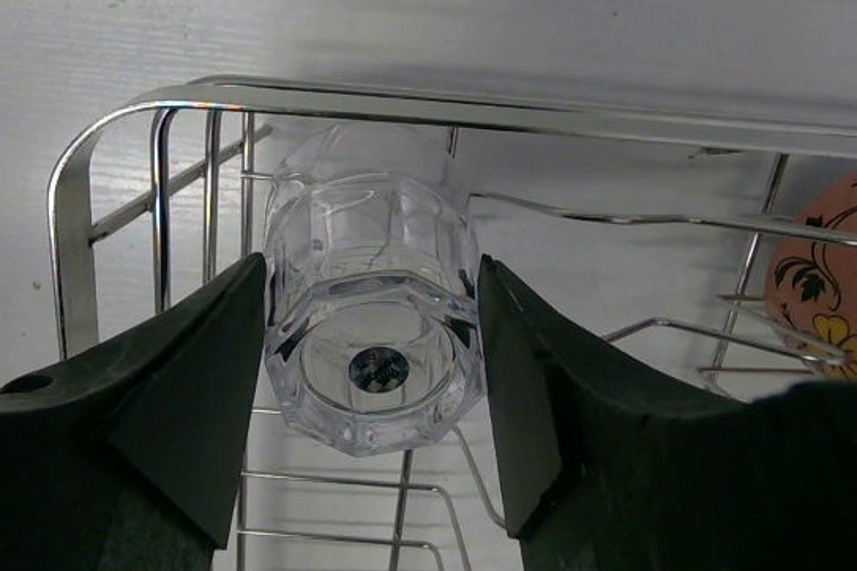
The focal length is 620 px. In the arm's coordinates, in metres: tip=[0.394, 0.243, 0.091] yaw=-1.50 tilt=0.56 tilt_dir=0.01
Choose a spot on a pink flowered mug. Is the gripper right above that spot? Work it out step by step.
Pink flowered mug: at (832, 272)
Spot straight below the gripper: (372, 273)
Gap right in the image: about 0.136 m
Gap up in the image: about -0.015 m
Image right, in the arm's axes = (cos(yaw), sin(yaw)) = (cos(-1.50), sin(-1.50)) = (0.071, -0.997)
Image up, in the arm's axes = (-sin(yaw), cos(yaw)) = (0.997, 0.071)
Move = gap right * image right + gap up * image up = 0.136 * (0.071, -0.997) + (-0.015) * (0.997, 0.071) = (-0.005, -0.137) m
Target = tip + move = (0.394, 0.243) + (-0.005, -0.137) = (0.389, 0.106) m
Length of the move = sqrt((-0.005)^2 + (-0.137)^2) = 0.137 m
Lined up (within 0.02 m)? 0.137 >= 0.02, so no
